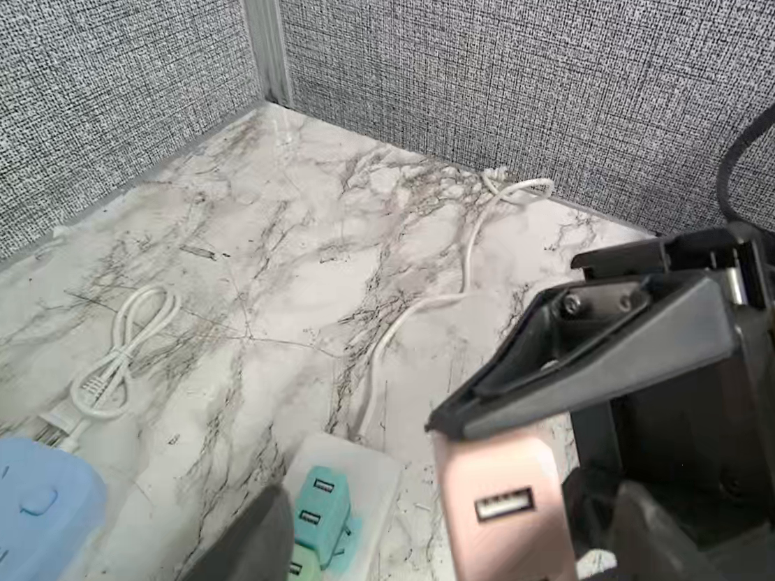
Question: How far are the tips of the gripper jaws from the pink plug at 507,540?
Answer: Roughly 0.015 m.

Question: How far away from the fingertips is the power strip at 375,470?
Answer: Something like 0.269 m.

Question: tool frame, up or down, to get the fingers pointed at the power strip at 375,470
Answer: Move the gripper down.

